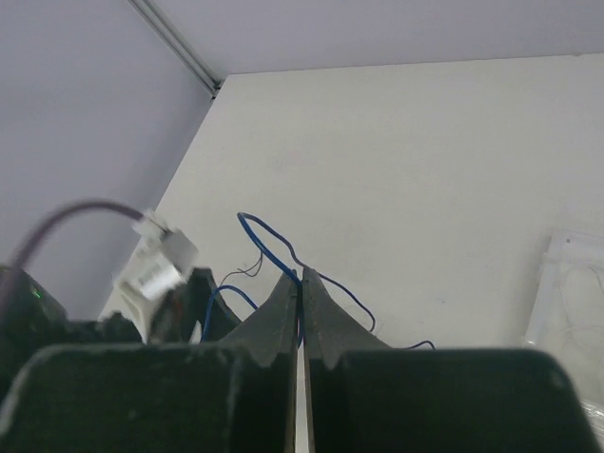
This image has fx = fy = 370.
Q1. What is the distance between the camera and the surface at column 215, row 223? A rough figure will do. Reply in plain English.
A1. The surface at column 215, row 223 appears at a camera distance of 70 cm.

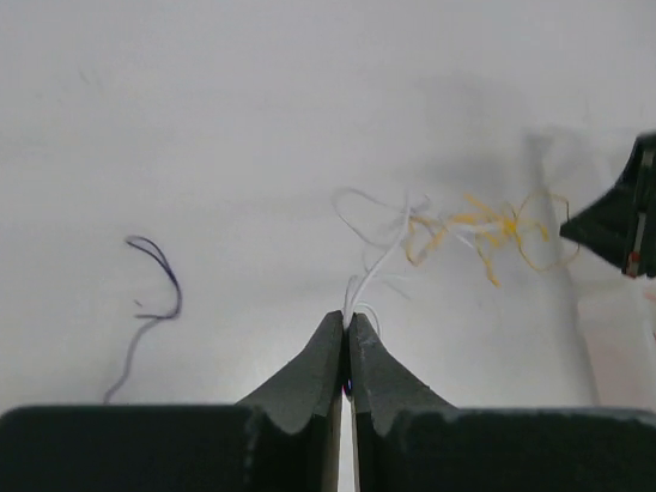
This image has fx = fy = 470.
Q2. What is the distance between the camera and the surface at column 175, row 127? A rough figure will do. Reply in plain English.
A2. The surface at column 175, row 127 appears at a camera distance of 41 cm.

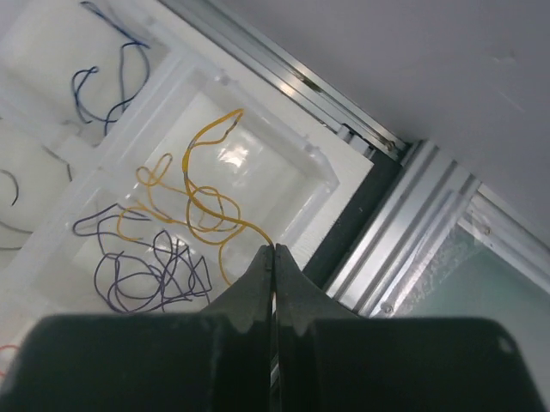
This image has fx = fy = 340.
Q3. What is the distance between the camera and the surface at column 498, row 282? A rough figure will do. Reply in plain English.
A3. The surface at column 498, row 282 appears at a camera distance of 42 cm.

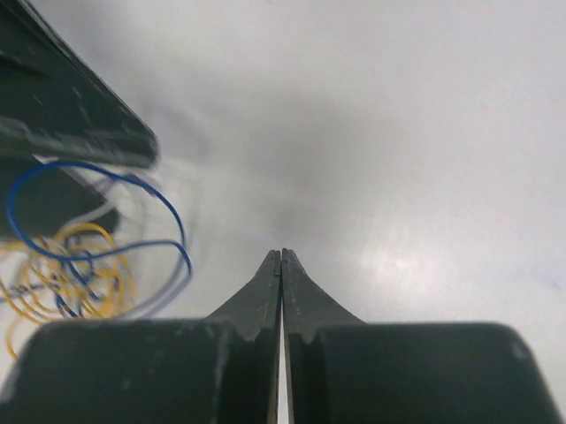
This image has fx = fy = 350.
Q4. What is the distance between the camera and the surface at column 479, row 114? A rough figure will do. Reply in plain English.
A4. The surface at column 479, row 114 appears at a camera distance of 17 cm.

